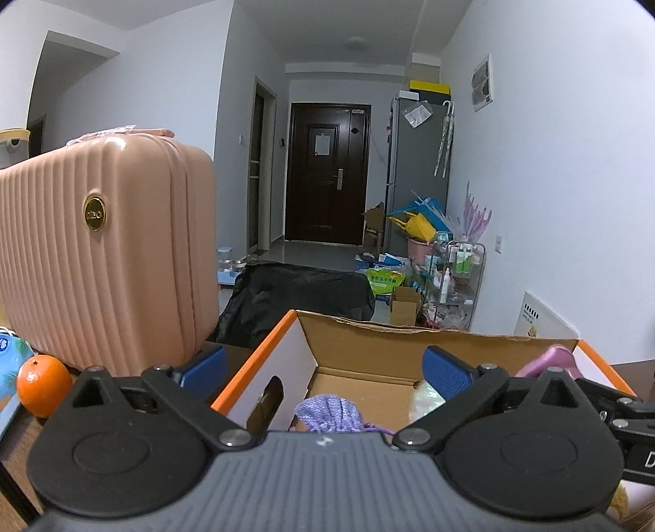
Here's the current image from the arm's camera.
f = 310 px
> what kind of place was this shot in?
It's indoors in a home, with white walls and a dark front door at the back.
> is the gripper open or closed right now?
The gripper is open, with its two jaws spread apart.
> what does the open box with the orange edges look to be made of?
Cardboard
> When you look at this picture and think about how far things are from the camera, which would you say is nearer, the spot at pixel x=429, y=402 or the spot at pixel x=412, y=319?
the spot at pixel x=429, y=402
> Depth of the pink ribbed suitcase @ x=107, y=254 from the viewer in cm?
19 centimetres
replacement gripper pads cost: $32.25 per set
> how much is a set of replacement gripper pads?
$32.25 per set
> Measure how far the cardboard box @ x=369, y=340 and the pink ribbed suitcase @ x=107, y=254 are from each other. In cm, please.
25 centimetres
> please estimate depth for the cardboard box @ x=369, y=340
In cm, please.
30 centimetres
